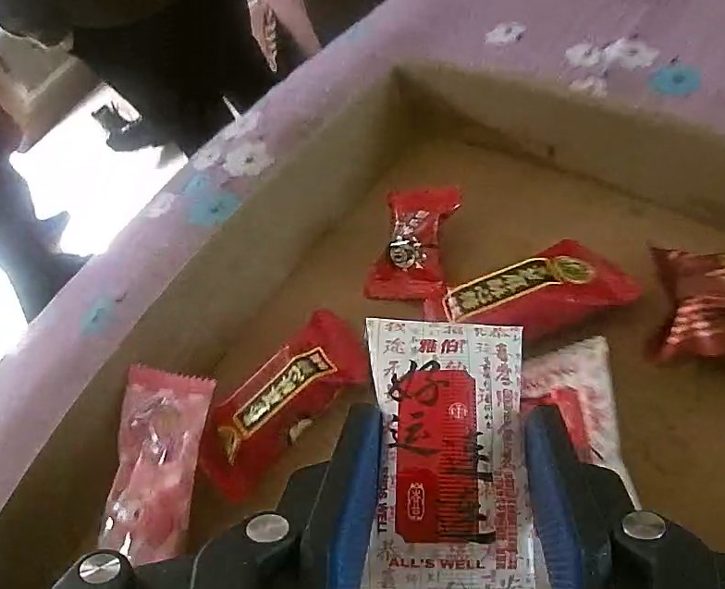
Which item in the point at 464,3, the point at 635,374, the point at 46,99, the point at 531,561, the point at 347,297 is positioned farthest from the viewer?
the point at 46,99

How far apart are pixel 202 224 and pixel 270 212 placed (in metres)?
0.058

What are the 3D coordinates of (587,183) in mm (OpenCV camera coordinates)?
(82, -41, 194)

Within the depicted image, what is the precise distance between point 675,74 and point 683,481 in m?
0.181

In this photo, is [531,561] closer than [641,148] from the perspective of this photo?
Yes

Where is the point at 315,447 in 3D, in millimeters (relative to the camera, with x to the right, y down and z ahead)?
(-15, 48, 174)

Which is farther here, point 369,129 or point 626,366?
point 369,129

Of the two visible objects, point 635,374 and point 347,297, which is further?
point 347,297

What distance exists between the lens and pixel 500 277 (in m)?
0.164

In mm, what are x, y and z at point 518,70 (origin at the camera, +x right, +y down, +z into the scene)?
(71, -106, 247)

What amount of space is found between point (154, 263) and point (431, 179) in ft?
0.426

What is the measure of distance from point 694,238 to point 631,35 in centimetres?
13.3

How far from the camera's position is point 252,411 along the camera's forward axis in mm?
170

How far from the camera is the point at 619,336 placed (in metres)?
0.158

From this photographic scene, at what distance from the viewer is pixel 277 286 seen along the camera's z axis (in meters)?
0.220

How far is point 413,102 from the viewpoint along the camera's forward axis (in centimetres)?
22.9

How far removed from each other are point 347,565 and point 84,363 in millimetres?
193

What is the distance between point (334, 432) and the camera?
0.576 ft

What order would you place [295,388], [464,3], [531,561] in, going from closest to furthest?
[531,561], [295,388], [464,3]

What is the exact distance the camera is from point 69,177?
2067 mm

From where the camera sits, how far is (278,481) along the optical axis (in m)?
0.171

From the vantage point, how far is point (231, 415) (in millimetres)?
171

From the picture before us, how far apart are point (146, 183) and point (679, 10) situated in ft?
5.875
